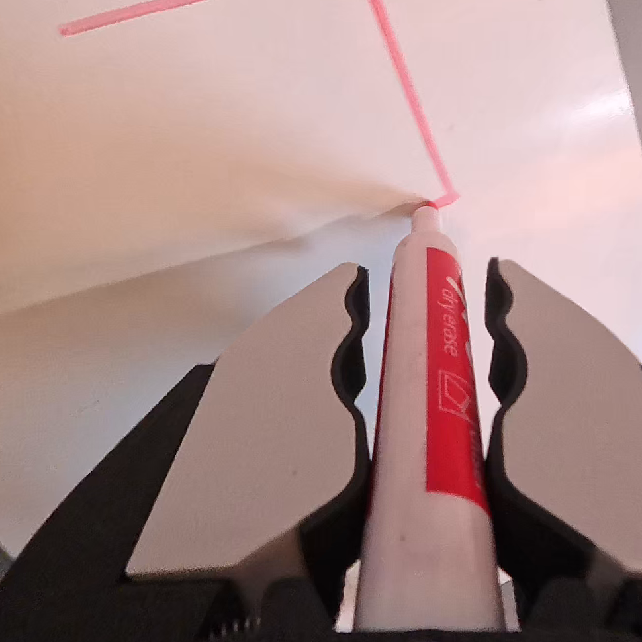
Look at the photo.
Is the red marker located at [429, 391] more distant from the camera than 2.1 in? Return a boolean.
True
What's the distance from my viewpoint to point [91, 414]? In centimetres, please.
17.7 cm.
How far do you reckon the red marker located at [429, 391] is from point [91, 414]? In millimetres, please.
125 mm.
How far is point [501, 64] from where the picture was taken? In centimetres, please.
13.8 cm.
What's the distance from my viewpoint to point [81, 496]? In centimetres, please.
8.0 cm.
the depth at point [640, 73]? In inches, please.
5.5 in.
